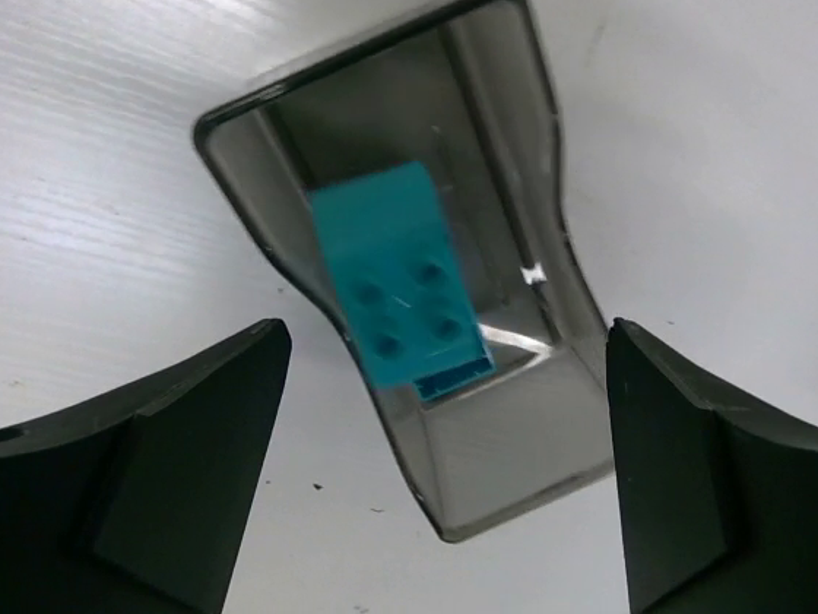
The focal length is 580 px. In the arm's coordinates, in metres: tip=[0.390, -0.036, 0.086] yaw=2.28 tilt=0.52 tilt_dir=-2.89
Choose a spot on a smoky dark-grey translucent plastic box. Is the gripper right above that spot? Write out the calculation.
Smoky dark-grey translucent plastic box: at (497, 107)
Where the gripper would land: (391, 238)
Gap right in the image: about 0.038 m
Gap up in the image: about 0.046 m
Image right, in the arm's axes = (cos(yaw), sin(yaw)) = (cos(2.28), sin(2.28)) = (-0.651, 0.759)
Image up, in the arm's axes = (-sin(yaw), cos(yaw)) = (-0.759, -0.651)
Move = gap right * image right + gap up * image up = 0.038 * (-0.651, 0.759) + 0.046 * (-0.759, -0.651) = (-0.060, -0.001) m
Target = tip + move = (0.390, -0.036) + (-0.060, -0.001) = (0.330, -0.037) m
Length of the move = sqrt((-0.060)^2 + (-0.001)^2) = 0.060 m
Lined up (within 0.02 m)? 0.060 >= 0.02, so no
